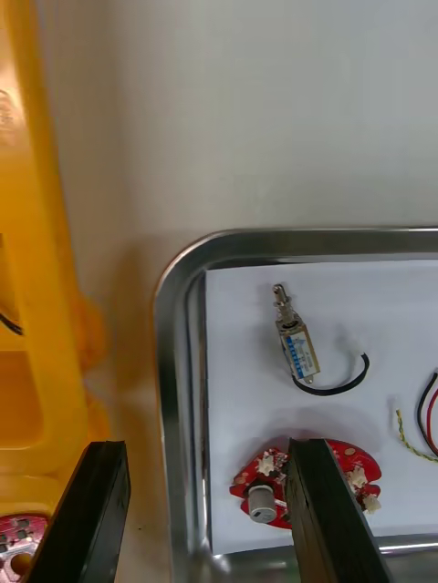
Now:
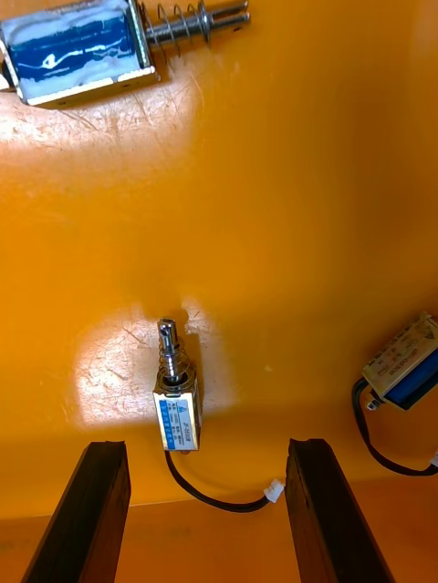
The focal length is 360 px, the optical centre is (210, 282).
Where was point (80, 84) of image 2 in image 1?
out of view
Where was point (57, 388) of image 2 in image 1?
out of view
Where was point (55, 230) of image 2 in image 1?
out of view
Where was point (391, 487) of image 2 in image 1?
[26, 356]
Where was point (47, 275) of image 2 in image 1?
out of view
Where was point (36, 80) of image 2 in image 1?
out of view
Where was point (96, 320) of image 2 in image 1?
out of view
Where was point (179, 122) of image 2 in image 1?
out of view
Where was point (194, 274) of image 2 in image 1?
out of view
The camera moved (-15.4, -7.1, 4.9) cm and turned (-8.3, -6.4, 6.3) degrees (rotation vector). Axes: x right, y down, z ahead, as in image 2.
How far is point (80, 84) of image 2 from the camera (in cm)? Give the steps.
In image 1: out of view, so can't triangulate
Estimated depth ≈ 7.7 cm
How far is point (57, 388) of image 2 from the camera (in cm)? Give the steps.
In image 1: out of view, so can't triangulate
Estimated depth ≈ 13.6 cm
